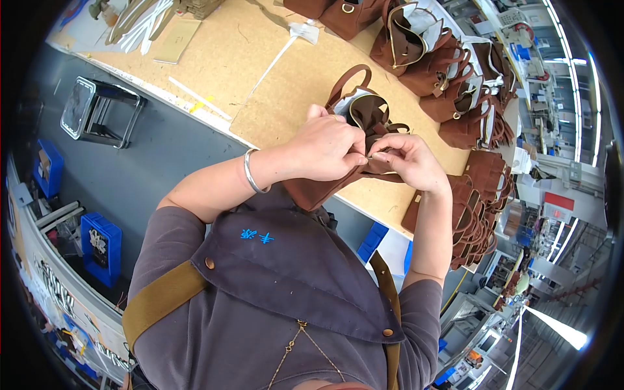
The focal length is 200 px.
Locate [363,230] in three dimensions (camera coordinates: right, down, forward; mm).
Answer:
(395, 309, 1543)

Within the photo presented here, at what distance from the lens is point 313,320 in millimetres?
157

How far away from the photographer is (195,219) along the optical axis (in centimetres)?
22.7

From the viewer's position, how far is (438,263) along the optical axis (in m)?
0.273

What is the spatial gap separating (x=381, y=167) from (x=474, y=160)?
800mm

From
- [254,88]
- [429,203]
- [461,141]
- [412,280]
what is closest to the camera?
[429,203]

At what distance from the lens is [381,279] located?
0.298m

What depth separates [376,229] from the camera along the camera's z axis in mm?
1521

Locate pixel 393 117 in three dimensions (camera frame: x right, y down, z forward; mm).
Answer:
(263, -247, 600)

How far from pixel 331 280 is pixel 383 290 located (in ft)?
0.386

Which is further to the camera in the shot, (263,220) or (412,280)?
(412,280)

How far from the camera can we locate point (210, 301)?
0.454 feet

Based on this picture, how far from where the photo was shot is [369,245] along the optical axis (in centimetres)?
142.8

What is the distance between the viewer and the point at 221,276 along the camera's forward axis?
6.27 inches

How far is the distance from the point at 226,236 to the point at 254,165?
86 millimetres

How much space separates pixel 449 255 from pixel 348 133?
0.267 metres

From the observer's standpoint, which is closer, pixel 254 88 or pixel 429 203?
pixel 429 203

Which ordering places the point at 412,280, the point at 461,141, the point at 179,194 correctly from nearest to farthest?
1. the point at 179,194
2. the point at 412,280
3. the point at 461,141

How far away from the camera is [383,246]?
4.187 feet

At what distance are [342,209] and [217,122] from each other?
1.170 metres

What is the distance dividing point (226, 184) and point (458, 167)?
947mm

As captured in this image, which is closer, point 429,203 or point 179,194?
point 179,194

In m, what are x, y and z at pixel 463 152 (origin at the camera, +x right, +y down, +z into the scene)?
(0.713, -0.186, 0.752)
